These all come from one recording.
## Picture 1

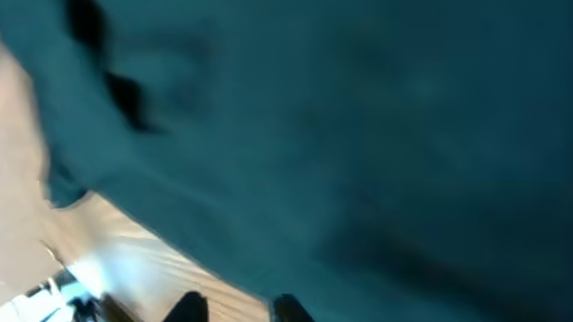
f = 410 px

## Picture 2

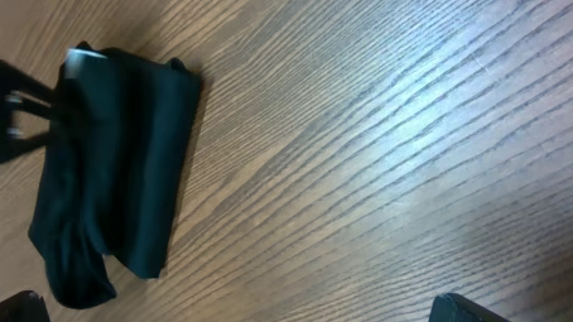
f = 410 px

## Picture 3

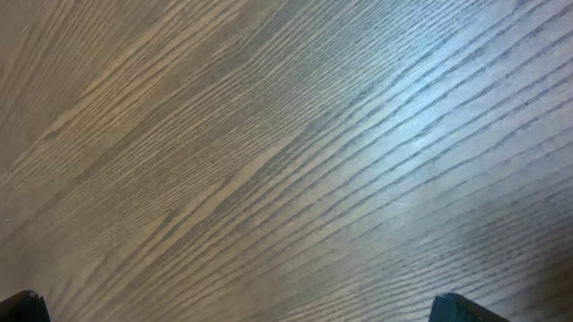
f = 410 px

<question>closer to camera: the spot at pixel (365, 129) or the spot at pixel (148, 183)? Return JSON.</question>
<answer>{"answer": "spot at pixel (365, 129)"}</answer>
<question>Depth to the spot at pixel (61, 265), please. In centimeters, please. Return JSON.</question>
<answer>{"answer_cm": 45.2}</answer>
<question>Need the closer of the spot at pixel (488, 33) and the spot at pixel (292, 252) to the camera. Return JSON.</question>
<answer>{"answer": "spot at pixel (488, 33)"}</answer>
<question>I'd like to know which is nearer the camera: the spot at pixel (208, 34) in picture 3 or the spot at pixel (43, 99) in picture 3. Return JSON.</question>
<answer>{"answer": "spot at pixel (208, 34) in picture 3"}</answer>
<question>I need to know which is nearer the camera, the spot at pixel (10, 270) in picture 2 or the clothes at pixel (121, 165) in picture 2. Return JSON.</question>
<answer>{"answer": "clothes at pixel (121, 165) in picture 2"}</answer>
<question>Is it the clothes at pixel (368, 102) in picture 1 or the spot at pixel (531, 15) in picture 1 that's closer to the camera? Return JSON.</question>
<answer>{"answer": "spot at pixel (531, 15) in picture 1"}</answer>
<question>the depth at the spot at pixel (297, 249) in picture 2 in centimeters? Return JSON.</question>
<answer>{"answer_cm": 31.9}</answer>
